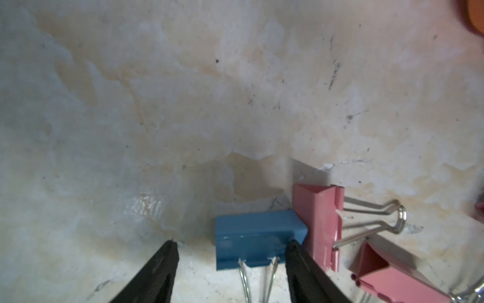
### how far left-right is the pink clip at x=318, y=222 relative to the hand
right: 0.046 meters

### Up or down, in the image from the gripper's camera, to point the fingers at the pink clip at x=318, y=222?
up

